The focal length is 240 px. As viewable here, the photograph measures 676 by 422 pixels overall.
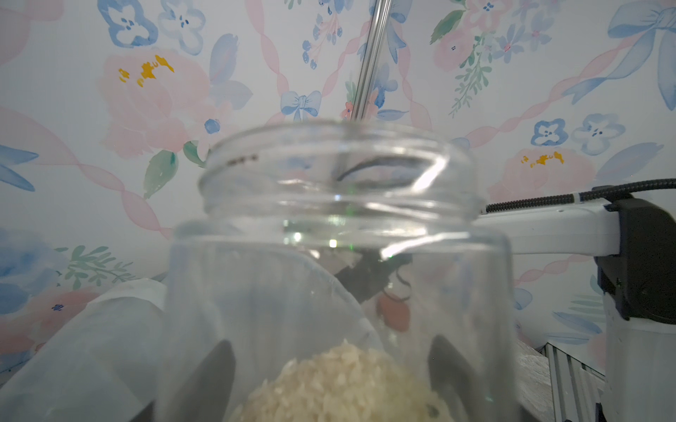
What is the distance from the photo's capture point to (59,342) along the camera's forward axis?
0.151 meters

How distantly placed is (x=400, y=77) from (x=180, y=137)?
59.6 centimetres

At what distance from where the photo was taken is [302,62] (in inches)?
22.03

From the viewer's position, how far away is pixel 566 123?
1.651 feet

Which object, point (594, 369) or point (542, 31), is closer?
point (542, 31)

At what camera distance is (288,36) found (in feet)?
1.662

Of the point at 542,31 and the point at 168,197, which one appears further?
the point at 542,31

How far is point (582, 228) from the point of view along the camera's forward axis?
0.904ft

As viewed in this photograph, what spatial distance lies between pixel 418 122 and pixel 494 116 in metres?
0.188

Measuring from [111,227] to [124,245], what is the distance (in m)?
0.041

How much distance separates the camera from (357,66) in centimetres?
71.1

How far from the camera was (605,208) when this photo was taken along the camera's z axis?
0.872 feet

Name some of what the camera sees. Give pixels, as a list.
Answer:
- lidless clear glass jar [336, 219]

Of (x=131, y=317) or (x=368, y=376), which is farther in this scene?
(x=131, y=317)

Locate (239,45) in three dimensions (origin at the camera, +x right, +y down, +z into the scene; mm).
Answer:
(-174, -297, 442)

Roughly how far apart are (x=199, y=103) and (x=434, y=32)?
23.43 inches

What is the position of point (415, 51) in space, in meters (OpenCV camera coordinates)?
(0.228, -0.422, 0.650)

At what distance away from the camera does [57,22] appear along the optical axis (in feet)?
0.918
